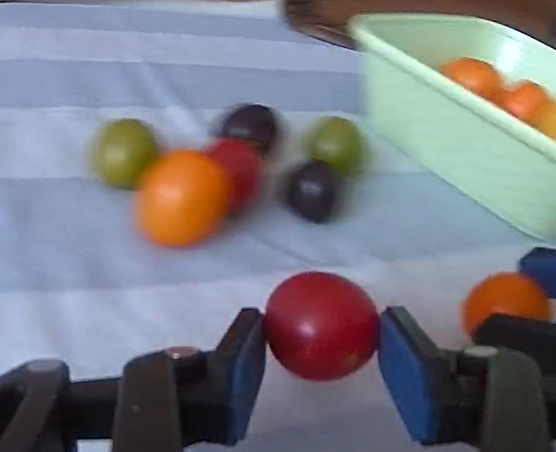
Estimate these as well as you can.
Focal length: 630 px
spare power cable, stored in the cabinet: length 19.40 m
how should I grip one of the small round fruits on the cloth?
gently, so it doesn't bruise

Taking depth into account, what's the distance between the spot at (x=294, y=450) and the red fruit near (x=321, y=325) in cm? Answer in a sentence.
It comes to 4.3 cm.

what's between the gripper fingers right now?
a round red tomato-like fruit

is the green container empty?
No, there are orange fruits in it.

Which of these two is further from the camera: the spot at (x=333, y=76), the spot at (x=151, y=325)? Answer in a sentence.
The spot at (x=333, y=76) lies farther out.

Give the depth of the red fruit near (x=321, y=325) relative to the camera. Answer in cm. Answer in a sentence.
It's about 14.8 cm away.

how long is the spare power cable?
19.40 m

